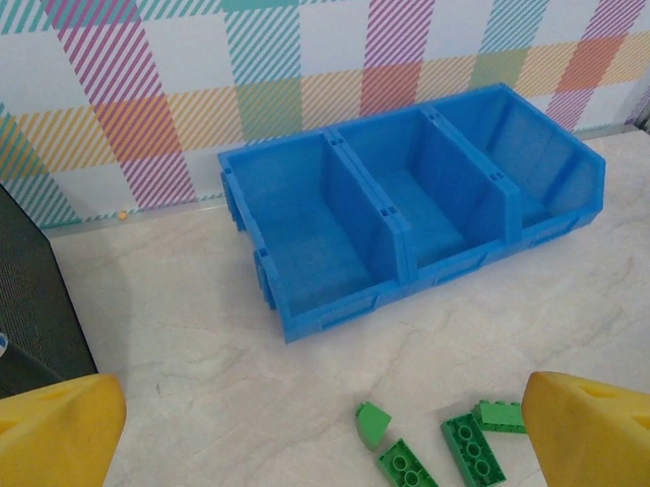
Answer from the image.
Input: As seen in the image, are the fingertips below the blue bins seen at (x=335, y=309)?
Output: Yep.
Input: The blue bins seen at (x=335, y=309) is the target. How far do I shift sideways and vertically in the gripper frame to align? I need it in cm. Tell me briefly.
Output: Move 1.8 cm to the right and 18.0 cm down.
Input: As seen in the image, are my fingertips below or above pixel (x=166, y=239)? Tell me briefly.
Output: In the image, the fingertips are below pixel (x=166, y=239).
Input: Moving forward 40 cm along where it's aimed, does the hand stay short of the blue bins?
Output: nope
